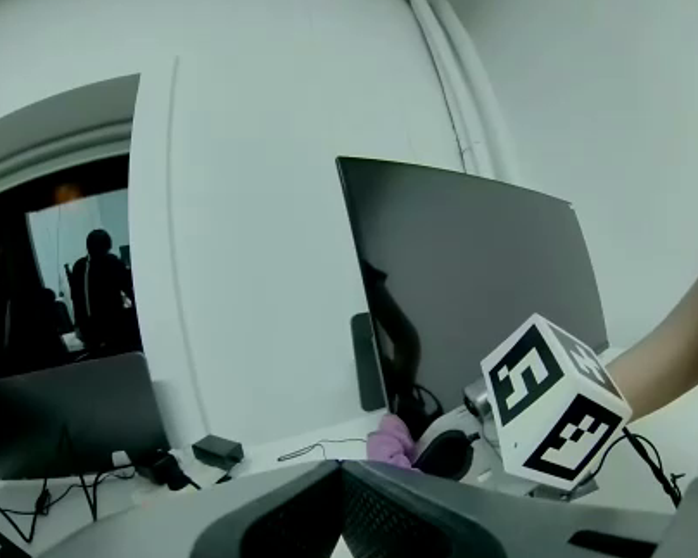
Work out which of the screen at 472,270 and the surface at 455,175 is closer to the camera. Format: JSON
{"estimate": "screen at 472,270"}
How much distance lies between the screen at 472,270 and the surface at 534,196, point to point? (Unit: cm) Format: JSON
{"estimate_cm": 30.8}
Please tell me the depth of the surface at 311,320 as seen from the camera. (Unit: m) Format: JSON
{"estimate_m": 0.672}
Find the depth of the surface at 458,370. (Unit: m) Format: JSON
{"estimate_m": 0.299}
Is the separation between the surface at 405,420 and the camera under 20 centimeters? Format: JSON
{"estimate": false}
